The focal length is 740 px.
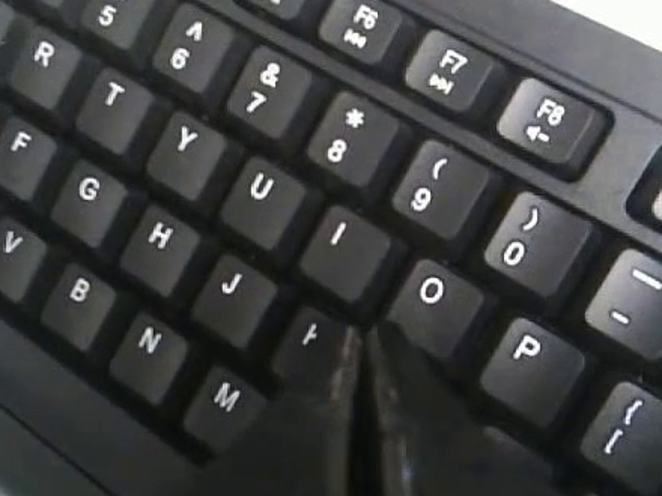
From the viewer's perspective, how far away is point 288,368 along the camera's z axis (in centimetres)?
14.2

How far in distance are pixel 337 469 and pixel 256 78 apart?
3.52 inches

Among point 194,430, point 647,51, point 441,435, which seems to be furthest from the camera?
point 194,430

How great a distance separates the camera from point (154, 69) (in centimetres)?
15.1

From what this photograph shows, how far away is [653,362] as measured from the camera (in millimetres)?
122

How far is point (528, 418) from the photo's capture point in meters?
0.128

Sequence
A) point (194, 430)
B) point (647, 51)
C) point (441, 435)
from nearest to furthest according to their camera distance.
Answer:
point (441, 435), point (647, 51), point (194, 430)

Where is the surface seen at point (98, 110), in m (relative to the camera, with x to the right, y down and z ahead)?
(-0.048, -0.029, 0.154)

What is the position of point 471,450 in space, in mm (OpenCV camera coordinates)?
(15, 21, 79)

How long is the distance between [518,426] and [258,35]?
8.9 cm

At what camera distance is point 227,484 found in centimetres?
7.1

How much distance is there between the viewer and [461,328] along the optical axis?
13.1 centimetres

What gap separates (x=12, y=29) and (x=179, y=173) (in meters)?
0.052

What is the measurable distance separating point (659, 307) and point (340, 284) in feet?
0.179

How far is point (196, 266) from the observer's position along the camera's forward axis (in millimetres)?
148

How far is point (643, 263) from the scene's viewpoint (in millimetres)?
122

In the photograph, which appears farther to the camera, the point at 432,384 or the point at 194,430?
the point at 194,430

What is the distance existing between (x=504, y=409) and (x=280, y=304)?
4.5 cm

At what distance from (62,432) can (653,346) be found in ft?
0.384

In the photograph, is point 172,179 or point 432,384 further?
point 172,179

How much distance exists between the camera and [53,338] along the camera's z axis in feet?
0.520

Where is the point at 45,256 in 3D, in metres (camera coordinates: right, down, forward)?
(-0.060, 0.002, 0.158)
